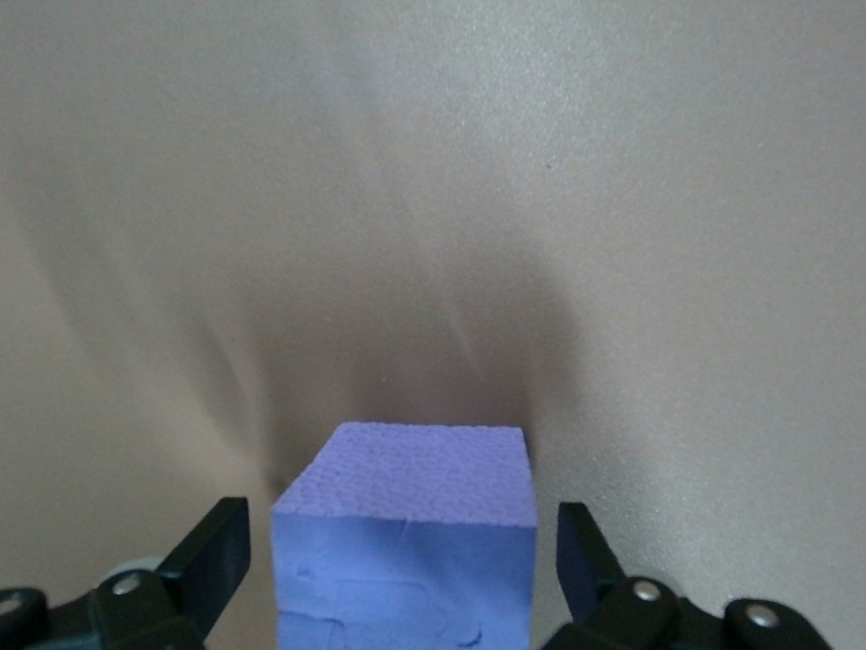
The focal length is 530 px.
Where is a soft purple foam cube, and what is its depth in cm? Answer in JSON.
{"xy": [403, 531], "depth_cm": 11.5}
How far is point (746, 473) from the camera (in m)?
0.164
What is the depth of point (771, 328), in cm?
15.5
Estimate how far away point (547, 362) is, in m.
0.163
